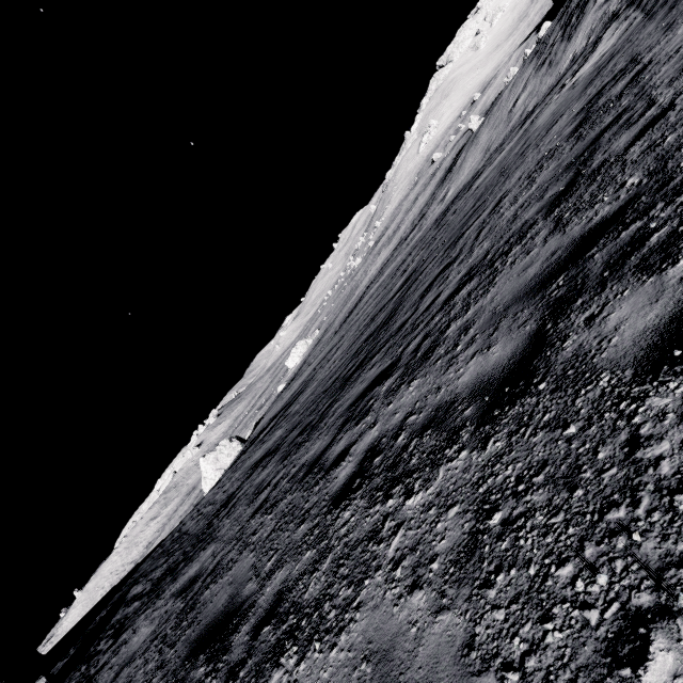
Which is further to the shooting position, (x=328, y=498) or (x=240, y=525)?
(x=240, y=525)

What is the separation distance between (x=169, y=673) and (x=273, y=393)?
5766cm

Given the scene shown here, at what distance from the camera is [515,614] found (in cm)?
140

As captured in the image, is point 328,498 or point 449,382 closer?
point 449,382

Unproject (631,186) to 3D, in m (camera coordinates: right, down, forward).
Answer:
(2.89, -1.55, 3.41)

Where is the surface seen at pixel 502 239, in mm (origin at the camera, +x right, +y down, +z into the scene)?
(2945, -1869, 6262)

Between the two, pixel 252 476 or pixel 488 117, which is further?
pixel 488 117

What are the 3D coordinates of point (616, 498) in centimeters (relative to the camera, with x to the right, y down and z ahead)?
(113, 65, 140)

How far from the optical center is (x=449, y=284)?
285 inches

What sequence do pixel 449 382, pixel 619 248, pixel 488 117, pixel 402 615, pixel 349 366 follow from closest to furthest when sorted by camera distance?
pixel 402 615, pixel 619 248, pixel 449 382, pixel 349 366, pixel 488 117

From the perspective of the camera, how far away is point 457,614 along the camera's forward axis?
1.62 m

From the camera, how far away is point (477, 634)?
57.9 inches

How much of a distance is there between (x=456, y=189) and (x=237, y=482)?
26.7 meters

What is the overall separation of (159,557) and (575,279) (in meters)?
17.6

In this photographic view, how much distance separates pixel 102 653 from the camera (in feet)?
29.0

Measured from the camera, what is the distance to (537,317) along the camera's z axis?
307 centimetres

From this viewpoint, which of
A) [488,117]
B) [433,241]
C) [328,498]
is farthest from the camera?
[488,117]

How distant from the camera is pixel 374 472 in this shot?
359 centimetres

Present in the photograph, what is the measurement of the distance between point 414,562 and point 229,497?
12.0 meters

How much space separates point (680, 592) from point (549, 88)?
2641 cm

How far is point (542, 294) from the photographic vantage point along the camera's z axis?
3.32 metres

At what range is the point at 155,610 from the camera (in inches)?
313

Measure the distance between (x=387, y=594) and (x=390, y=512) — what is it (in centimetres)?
69
